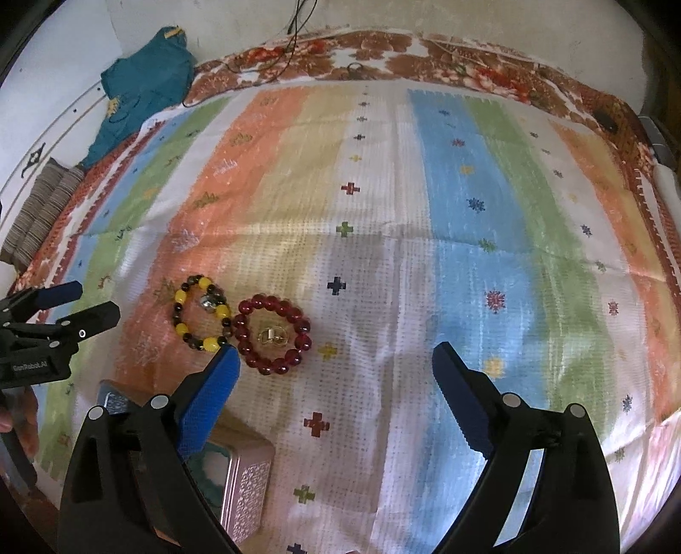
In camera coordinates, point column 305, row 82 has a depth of 46.5 centimetres.
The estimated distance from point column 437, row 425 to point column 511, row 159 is 36.5 centimetres.
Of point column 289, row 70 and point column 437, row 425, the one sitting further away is point column 289, row 70.
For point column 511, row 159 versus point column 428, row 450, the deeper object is point column 511, row 159.
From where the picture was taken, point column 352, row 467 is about 15.1 centimetres away.
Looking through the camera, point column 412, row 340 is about 19.8 centimetres away.
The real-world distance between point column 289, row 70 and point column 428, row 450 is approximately 77.0 centimetres.
